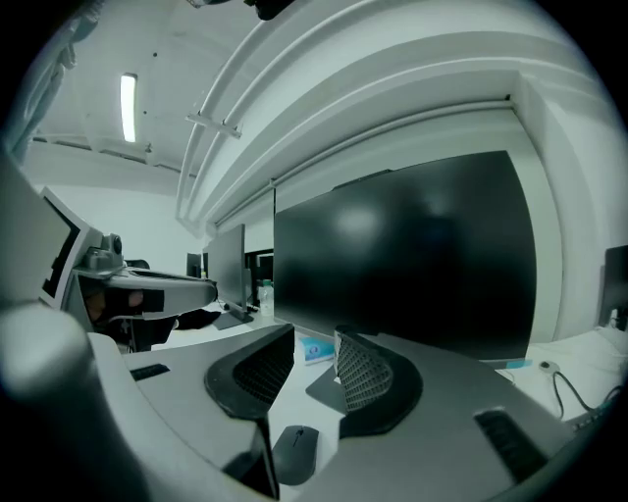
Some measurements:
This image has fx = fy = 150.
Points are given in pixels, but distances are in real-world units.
**Question:** Can you estimate how far pixel 317,166 is from pixel 375,211?
**Answer:** About 87.5 centimeters.

**Question:** Find the distance between pixel 326,118 and pixel 280,173.
**Answer:** About 59.9 centimeters.

**Question:** Estimate the distance between the camera and pixel 326,118.
**Answer:** About 63.9 centimeters.

